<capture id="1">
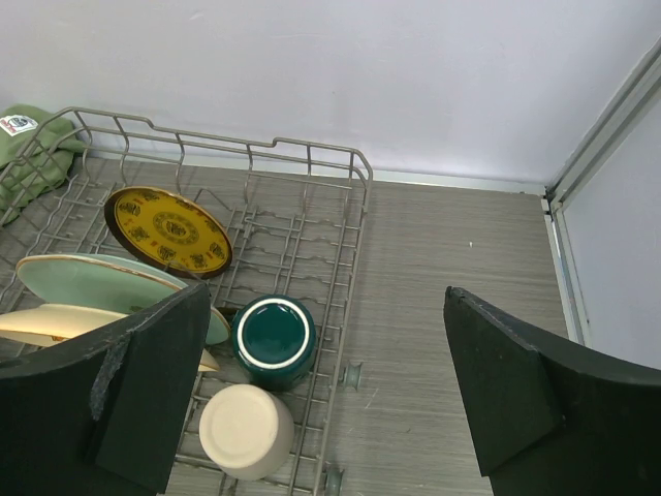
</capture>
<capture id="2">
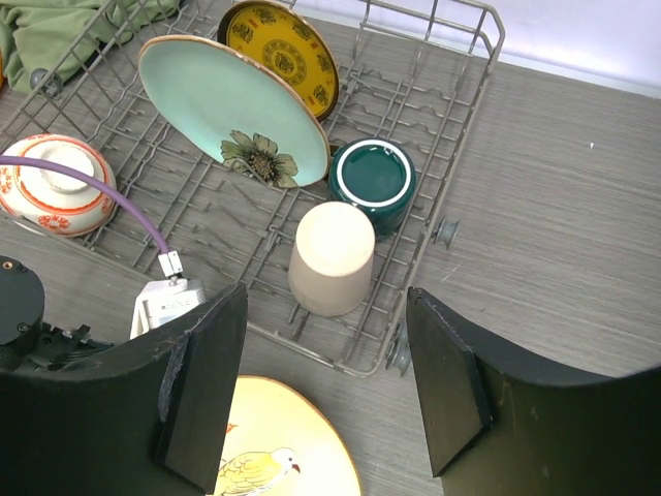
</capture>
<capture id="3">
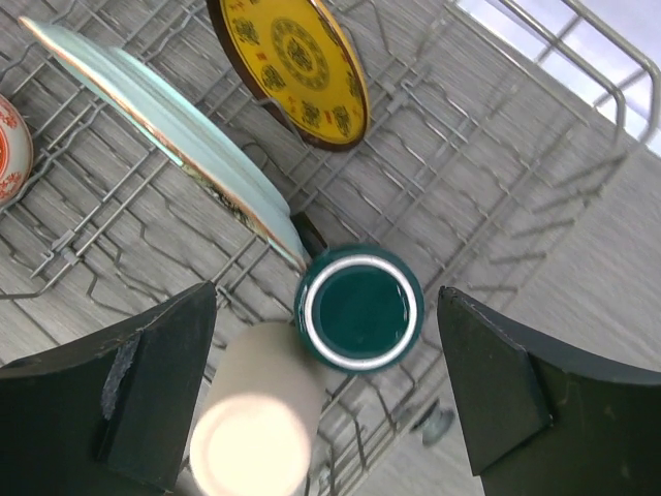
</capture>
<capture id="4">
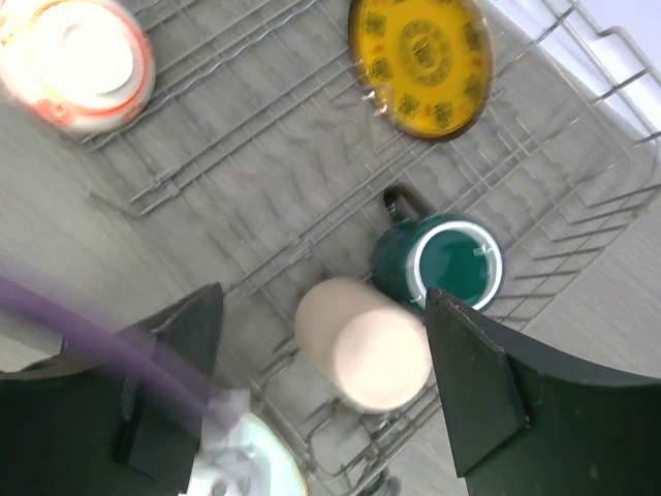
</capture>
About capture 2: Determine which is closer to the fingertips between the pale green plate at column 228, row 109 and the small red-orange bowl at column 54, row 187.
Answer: The pale green plate is closer.
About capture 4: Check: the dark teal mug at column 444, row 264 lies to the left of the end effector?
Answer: No.
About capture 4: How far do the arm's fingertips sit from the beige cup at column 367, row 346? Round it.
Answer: Estimated at 10 cm.
